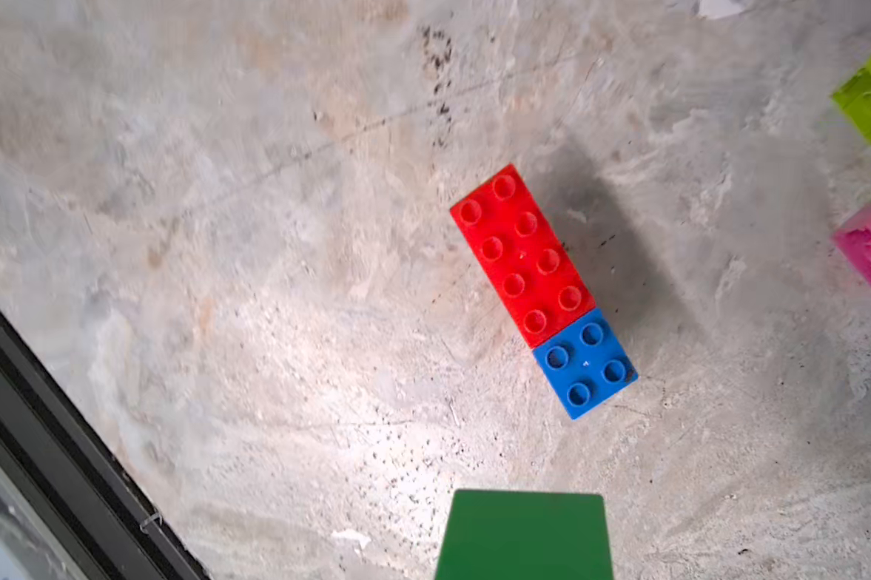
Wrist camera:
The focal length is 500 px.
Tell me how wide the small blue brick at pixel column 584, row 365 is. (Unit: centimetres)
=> 3.1 centimetres.
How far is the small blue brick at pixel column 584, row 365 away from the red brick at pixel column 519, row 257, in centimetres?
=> 4.9 centimetres.
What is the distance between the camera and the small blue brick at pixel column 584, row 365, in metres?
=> 0.203 metres.
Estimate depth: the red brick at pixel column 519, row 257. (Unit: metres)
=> 0.205 metres.
